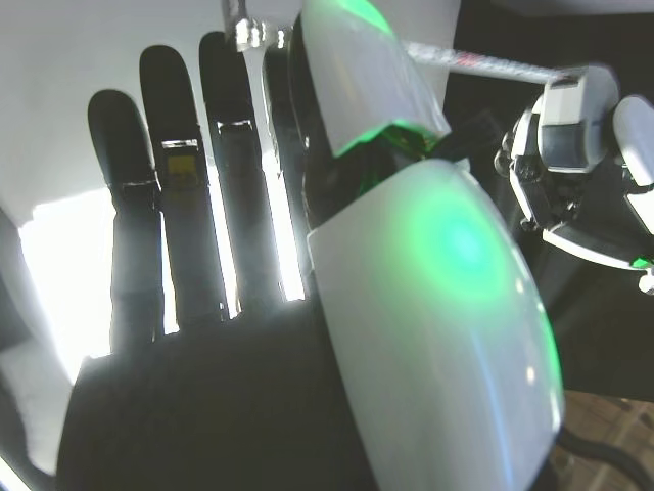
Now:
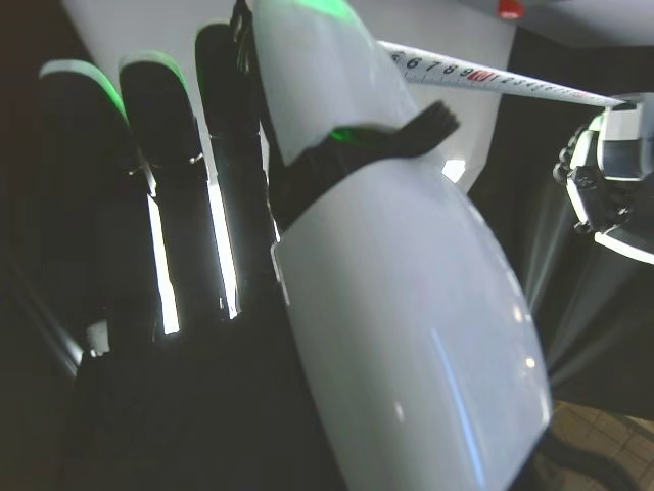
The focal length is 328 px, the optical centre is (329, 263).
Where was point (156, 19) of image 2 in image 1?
out of view
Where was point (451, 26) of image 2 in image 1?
out of view
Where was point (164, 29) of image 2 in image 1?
out of view
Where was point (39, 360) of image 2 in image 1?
out of view
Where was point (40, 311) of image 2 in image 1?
out of view
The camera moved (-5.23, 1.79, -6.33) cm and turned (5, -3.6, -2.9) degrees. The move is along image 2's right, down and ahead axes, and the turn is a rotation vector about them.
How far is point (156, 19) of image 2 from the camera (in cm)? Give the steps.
Same point in image 1: out of view, so can't triangulate
Depth ≈ 22.6 cm
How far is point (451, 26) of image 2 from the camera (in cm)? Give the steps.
Same point in image 1: out of view, so can't triangulate
Depth ≈ 33.7 cm
